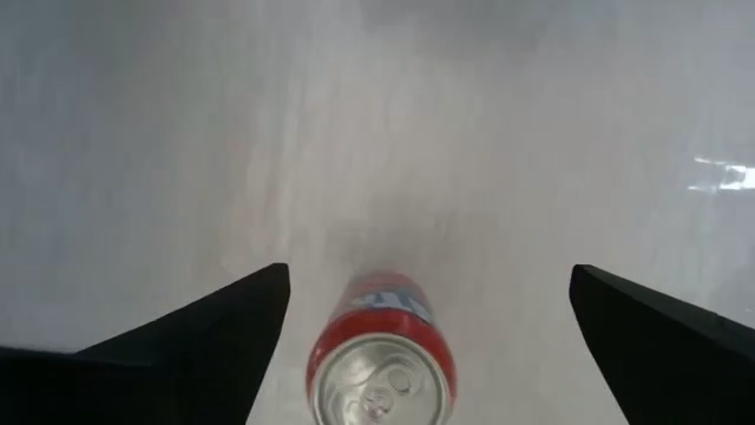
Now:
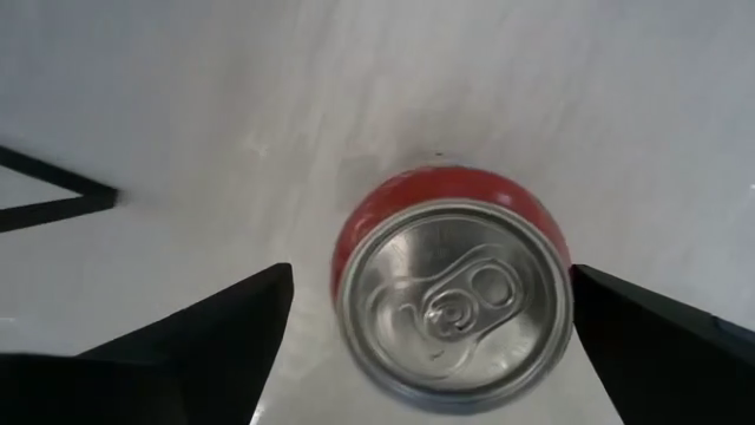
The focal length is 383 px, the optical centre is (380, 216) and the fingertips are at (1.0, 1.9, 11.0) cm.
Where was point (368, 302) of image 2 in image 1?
[330, 403]
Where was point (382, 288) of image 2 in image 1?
[337, 392]
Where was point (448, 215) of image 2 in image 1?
[371, 341]
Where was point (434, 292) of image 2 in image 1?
[367, 389]
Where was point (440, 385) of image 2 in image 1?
out of view
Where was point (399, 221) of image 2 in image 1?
[341, 350]
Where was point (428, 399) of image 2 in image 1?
out of view
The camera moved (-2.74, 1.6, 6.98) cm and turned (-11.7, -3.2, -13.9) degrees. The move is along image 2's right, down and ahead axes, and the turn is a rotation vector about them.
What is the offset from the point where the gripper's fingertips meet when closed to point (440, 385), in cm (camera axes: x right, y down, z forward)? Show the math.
Same point in image 1: out of view, so can't triangulate
Depth ≈ 10.3 cm
Right of the camera = (x - centre x) × depth / focal length = (440 - 380) × 10.3 / 383 = 1.6 cm
Down from the camera = (y - centre y) × depth / focal length = (385 - 216) × 10.3 / 383 = 4.5 cm
From the fingertips = (right, down, depth) - fingertips = (1.6, 4.5, 10.3) - (1.0, 1.9, 11.0) = (0.6, 2.6, -0.7) cm
Between the fingers? no
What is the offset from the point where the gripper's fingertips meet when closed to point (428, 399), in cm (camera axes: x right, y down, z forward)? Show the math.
Same point in image 1: out of view, so can't triangulate
Depth ≈ 10.3 cm
Right of the camera = (x - centre x) × depth / focal length = (428 - 380) × 10.3 / 383 = 1.3 cm
Down from the camera = (y - centre y) × depth / focal length = (399 - 216) × 10.3 / 383 = 4.9 cm
From the fingertips = (right, down, depth) - fingertips = (1.3, 4.9, 10.3) - (1.0, 1.9, 11.0) = (0.3, 3.0, -0.7) cm
Between the fingers? no
